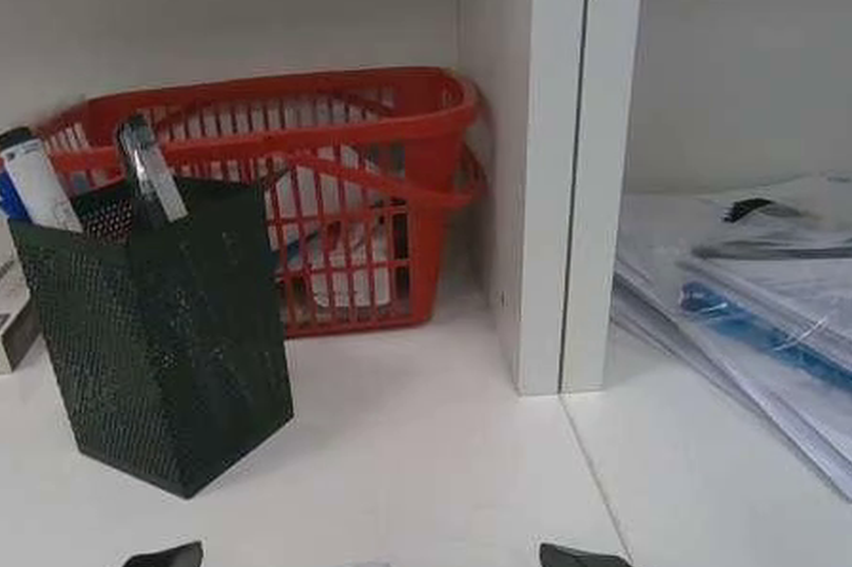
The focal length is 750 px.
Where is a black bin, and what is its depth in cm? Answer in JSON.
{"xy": [160, 320], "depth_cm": 27.2}
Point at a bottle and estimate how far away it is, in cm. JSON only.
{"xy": [25, 158], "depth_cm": 26.4}
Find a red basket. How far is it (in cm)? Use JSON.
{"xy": [358, 155], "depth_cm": 35.6}
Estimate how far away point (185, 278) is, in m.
0.275
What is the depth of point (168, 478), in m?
0.303
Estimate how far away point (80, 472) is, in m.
0.325
